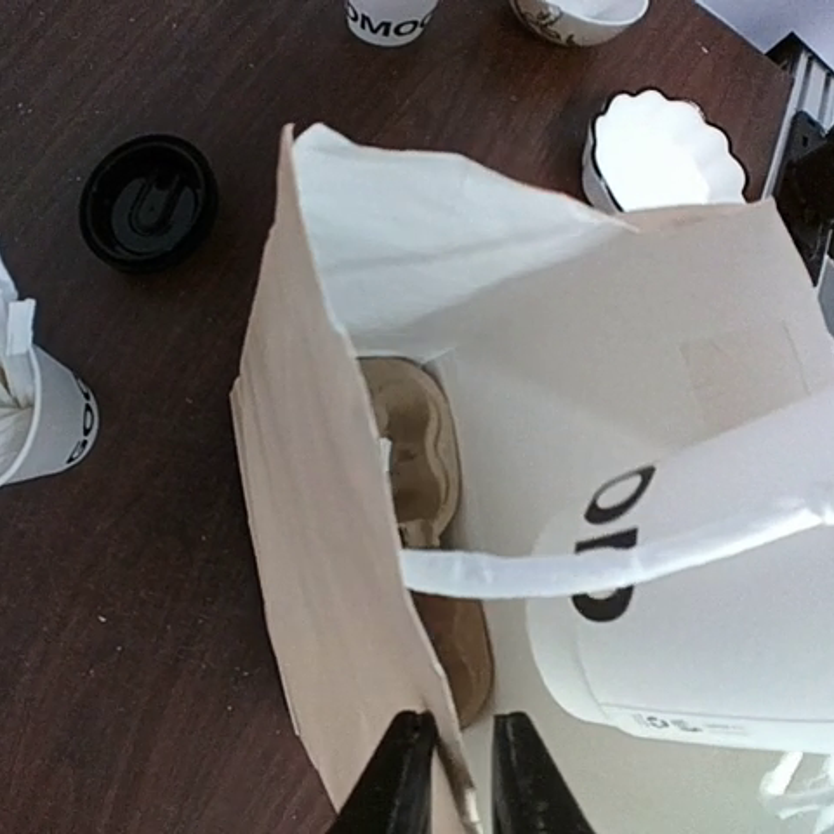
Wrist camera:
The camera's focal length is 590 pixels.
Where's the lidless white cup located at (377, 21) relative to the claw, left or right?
left
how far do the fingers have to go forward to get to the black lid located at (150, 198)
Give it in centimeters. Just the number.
28.7
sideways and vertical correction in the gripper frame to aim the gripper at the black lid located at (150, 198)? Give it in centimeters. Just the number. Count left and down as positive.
[+20.0, -9.3]
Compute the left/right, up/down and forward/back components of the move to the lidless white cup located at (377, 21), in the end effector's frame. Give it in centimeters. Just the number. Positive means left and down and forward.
[+6.1, -21.4, +37.2]
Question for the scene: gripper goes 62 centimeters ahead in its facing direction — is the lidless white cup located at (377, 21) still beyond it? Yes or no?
No.
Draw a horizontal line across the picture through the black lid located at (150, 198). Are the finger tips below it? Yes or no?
Yes.
